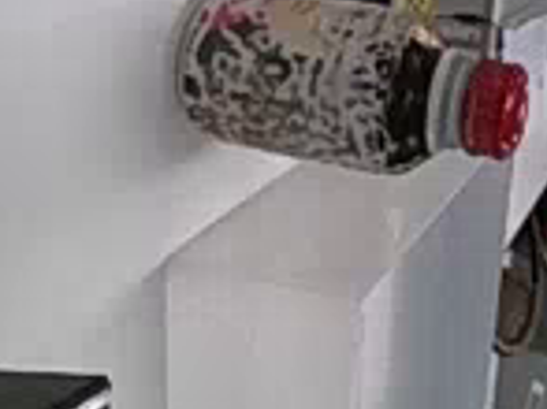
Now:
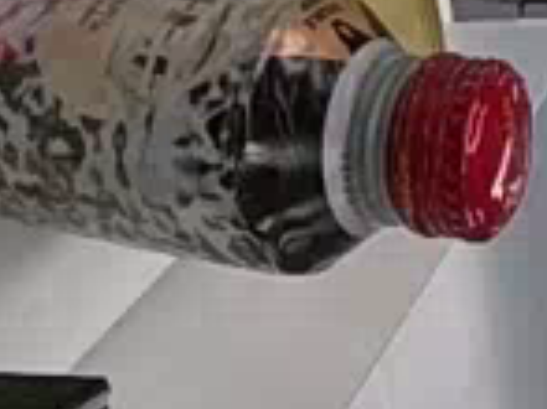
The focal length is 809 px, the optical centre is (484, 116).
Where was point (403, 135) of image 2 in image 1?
[471, 95]
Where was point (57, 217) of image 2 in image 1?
[247, 116]
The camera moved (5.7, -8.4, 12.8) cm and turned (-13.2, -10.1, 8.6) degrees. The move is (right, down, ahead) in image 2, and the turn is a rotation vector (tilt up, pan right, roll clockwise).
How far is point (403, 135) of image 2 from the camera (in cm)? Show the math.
In image 1: (471, 95)
Lens distortion: small
Corrected for the turn = (471, 95) rotated by (13.2, 10.1, -8.6) degrees = (599, -106)
Parallax in y = -106 − 135 = -241 px
Pixels from centre = -106 − 116 = -222 px
Depth = (focal length × move down − pixels from centre × move ahead) / parallax = (809 × (-8.4) − (-222) × 12.8) / (-241) = (-6795.6 − (-2841.6)) / (-241) = -3954 / (-241) = 16.4 cm
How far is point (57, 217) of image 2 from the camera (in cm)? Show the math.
In image 1: (247, 116)
Lens distortion: small
Corrected for the turn = (247, 116) rotated by (13.2, 10.1, -8.6) degrees = (381, -45)
Parallax in x = 381 − 57 = 324 px
Pixels from centre = 381 − 484 = -103 px
Depth = (focal length × move right − pixels from centre × move ahead) / parallax = (809 × 5.7 − (-103) × 12.8) / 324 = (4611.3 − (-1318.4)) / 324 = 5929.7 / 324 = 18.3 cm
